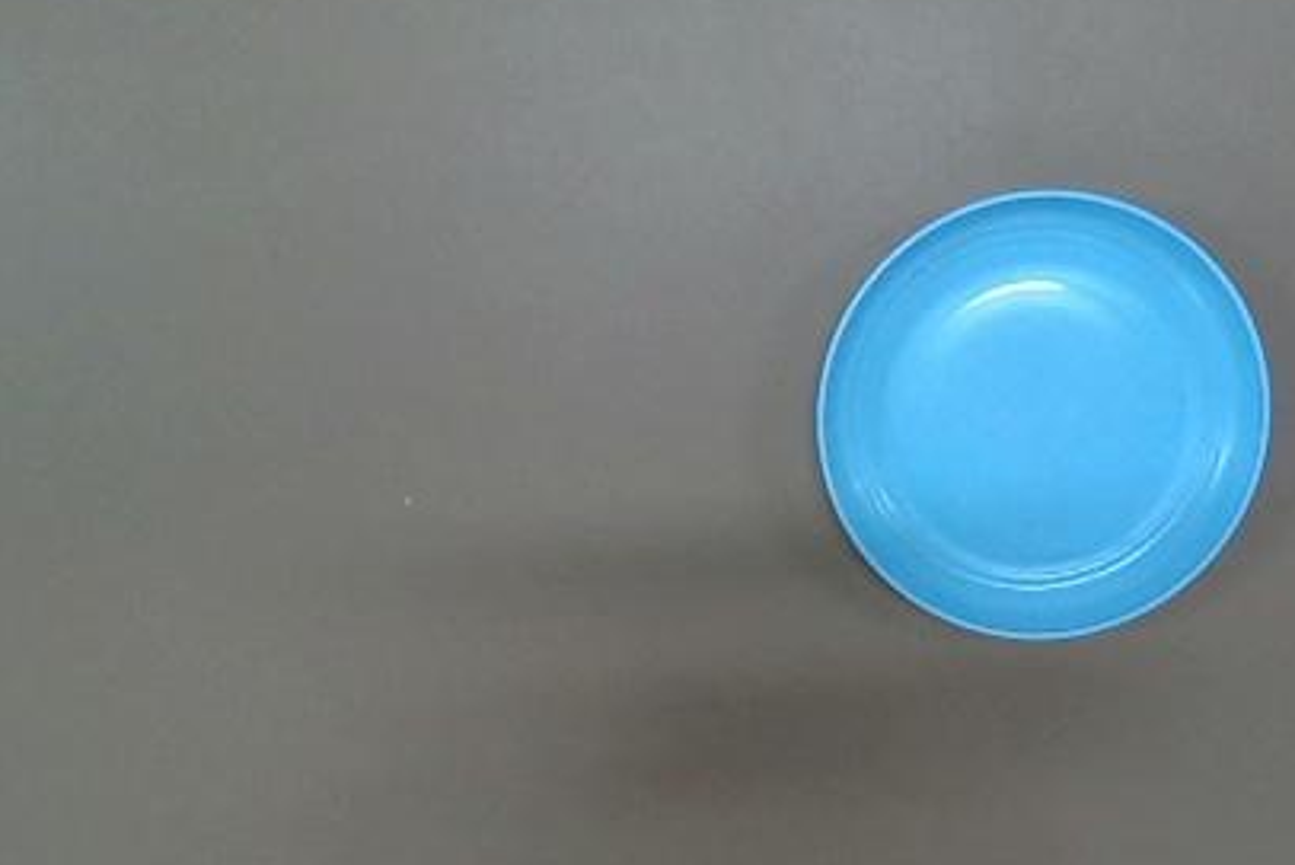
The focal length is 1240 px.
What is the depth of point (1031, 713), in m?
0.587
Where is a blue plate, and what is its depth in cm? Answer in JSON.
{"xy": [1044, 384], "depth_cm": 55.4}
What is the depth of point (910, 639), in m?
0.581
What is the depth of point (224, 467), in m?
0.572
